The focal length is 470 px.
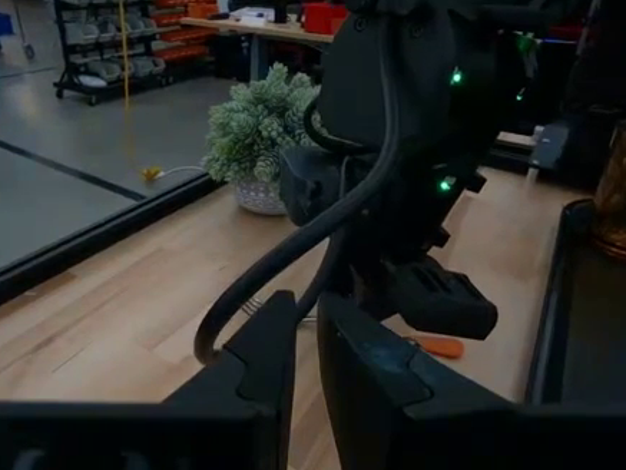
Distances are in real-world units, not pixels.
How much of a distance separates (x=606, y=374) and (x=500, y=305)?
8.7 cm

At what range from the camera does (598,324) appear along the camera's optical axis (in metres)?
0.385

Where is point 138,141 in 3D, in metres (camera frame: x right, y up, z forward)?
(-1.267, 0.678, 3.243)

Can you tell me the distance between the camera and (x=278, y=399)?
0.200ft

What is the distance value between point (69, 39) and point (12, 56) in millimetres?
2125

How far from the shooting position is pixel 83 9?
12.241 ft

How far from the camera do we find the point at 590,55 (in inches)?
21.21

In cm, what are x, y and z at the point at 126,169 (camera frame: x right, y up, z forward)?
(-116.9, 40.8, 280.2)

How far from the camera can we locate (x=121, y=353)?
314mm

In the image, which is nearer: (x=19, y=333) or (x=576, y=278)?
(x=19, y=333)

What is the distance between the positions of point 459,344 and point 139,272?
0.269 meters

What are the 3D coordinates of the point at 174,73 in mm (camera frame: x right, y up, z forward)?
(-1445, 1667, 4676)

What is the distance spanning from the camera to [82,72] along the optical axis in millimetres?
3965

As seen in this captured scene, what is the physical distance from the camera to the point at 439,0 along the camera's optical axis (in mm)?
197

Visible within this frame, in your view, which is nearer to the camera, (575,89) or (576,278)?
(576,278)

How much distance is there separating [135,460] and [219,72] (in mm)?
5339

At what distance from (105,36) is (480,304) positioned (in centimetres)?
452.9

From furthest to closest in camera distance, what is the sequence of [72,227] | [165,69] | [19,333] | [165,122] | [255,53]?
[165,69], [165,122], [255,53], [72,227], [19,333]

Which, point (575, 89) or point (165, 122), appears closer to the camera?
point (575, 89)

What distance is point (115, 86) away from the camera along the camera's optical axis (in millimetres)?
4065

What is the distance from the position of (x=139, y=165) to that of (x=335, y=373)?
3.021 metres

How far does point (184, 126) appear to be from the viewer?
355.9 centimetres

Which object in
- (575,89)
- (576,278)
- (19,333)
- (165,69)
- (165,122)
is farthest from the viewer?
(165,69)
